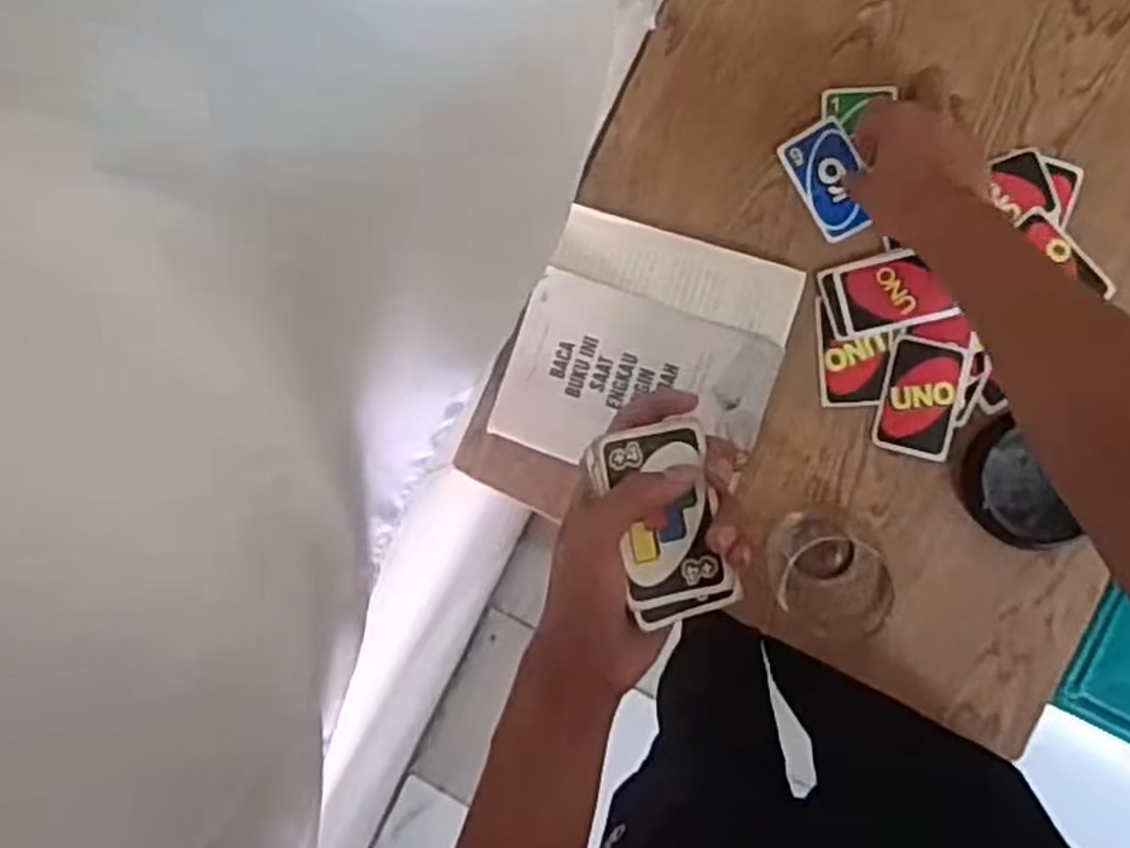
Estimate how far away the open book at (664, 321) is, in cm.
68.5
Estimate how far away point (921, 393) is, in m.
0.661
